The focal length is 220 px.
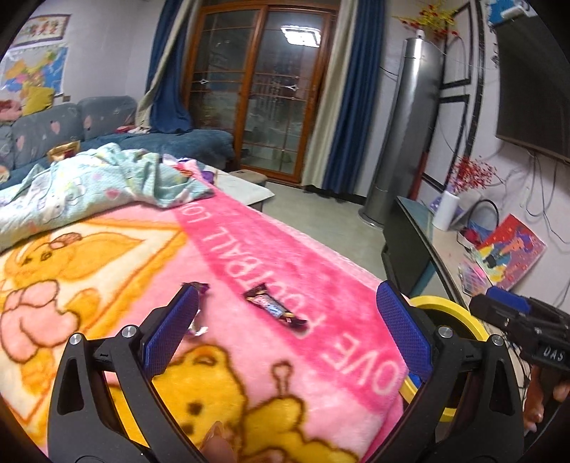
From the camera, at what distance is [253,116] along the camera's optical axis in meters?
2.296

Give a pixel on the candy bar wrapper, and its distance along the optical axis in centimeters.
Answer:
(274, 307), 23.2 centimeters

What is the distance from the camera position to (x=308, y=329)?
0.229 metres

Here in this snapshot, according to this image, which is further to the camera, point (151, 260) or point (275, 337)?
point (151, 260)

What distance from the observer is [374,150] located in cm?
197.0

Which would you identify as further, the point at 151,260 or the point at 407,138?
the point at 407,138

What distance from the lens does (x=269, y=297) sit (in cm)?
24.8

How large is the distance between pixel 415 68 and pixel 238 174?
1766 mm

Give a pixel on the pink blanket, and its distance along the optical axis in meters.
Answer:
(249, 249), 0.343 meters

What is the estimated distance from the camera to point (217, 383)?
6.04 inches

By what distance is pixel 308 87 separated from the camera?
203.2 cm

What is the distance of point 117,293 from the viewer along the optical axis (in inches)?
8.03

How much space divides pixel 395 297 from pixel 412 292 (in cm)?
94.5

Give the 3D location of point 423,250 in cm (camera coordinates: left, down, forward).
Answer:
(-60.6, 10.5, 82.2)

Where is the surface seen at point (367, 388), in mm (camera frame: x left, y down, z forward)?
(-83, 162, 164)

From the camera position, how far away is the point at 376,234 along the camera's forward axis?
173.8cm

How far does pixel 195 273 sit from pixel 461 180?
48.65 inches

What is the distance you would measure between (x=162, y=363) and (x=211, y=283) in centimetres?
20.9

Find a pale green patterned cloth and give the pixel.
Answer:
(96, 185)

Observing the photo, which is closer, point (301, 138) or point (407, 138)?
point (407, 138)
